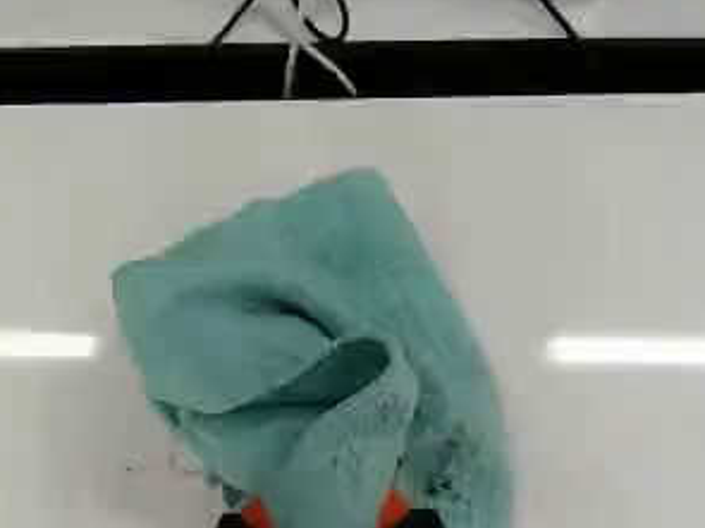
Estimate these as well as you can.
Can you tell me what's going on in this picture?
A crumpled cloth with dark smudges lies on a shiny white surface, with orange-and-black gripper tips at the bottom edge and some cables near the top.
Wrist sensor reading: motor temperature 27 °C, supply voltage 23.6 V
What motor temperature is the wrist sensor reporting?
27 °C
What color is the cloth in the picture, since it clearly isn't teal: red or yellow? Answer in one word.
Teal
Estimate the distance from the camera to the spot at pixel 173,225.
Approx. 24.7 cm
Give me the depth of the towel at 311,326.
Approx. 17.9 cm
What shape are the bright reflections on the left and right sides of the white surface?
They are long, thin horizontal strips.
